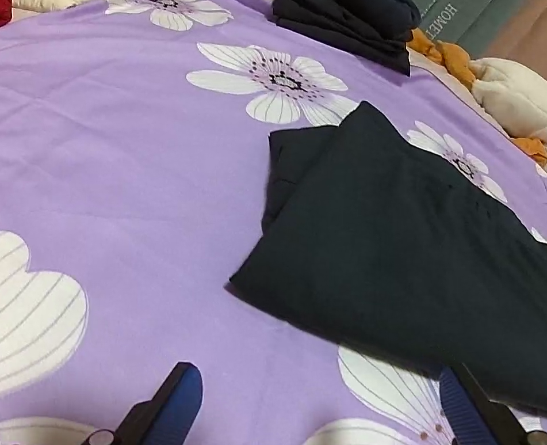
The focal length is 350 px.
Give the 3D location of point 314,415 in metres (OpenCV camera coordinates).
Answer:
(0.019, 0.100, 0.163)

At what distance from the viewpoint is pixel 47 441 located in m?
0.104

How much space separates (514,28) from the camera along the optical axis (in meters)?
1.053

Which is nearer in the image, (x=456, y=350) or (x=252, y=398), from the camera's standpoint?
(x=252, y=398)

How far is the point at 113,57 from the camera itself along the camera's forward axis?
0.323 meters

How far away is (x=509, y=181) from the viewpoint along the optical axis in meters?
0.667

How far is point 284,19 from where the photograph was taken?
63.2 centimetres

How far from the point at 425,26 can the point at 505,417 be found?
1.582 m

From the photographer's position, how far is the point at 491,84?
781mm

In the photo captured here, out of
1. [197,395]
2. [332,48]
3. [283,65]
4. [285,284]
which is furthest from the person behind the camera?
[332,48]

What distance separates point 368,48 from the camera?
648 mm

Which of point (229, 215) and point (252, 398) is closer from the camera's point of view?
point (252, 398)

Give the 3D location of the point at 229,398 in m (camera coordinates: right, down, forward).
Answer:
(-0.023, 0.083, 0.154)

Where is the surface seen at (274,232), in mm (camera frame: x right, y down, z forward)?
(0, 6, 215)

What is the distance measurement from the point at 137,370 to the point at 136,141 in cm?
17.3

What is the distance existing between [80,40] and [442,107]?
0.702m

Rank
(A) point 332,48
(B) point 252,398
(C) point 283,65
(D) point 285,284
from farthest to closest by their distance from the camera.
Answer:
(A) point 332,48
(C) point 283,65
(D) point 285,284
(B) point 252,398

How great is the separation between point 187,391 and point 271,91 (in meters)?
0.376

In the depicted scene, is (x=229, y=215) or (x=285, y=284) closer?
(x=285, y=284)

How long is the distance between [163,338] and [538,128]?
1.016 meters

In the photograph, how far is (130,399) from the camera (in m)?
0.134

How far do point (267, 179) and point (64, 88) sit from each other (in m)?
0.207

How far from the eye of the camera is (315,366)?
185 millimetres
